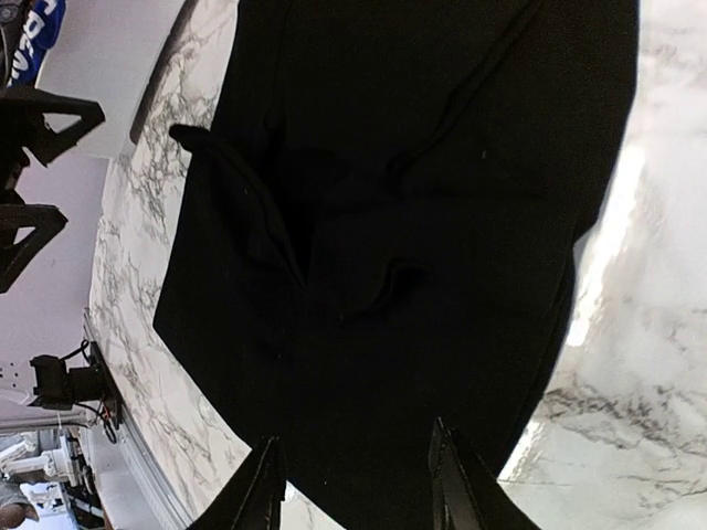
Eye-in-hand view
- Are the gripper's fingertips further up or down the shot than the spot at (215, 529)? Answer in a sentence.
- The gripper's fingertips are further up in the shot.
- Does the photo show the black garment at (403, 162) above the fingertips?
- Yes.
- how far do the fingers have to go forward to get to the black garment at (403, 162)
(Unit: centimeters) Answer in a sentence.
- The approach depth from the fingertips to the black garment at (403, 162) is about 10.8 cm.
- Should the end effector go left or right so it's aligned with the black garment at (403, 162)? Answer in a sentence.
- The side of the gripper that the black garment at (403, 162) is on is the right.
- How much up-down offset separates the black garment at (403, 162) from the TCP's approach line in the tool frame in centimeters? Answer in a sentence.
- Looking through the wrist camera, the vertical separation between the gripper's forward line and the black garment at (403, 162) is 5.5 cm up.
